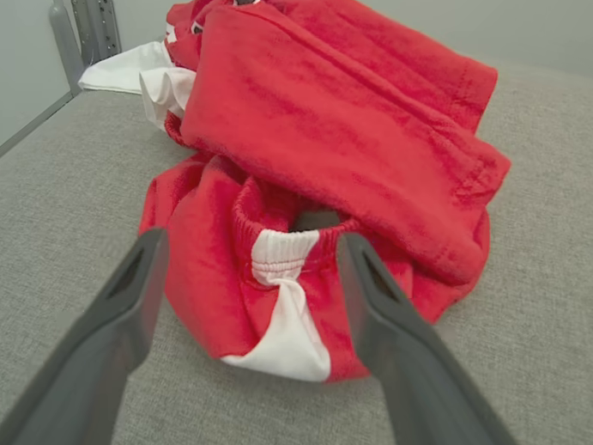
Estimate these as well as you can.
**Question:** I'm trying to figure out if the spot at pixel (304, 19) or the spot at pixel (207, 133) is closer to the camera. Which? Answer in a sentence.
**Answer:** The spot at pixel (207, 133) is closer to the camera.

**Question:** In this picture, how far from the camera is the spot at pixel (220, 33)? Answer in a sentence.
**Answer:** I'd say 196 millimetres.

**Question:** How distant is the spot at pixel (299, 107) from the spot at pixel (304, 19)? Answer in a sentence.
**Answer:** It comes to 60 millimetres.

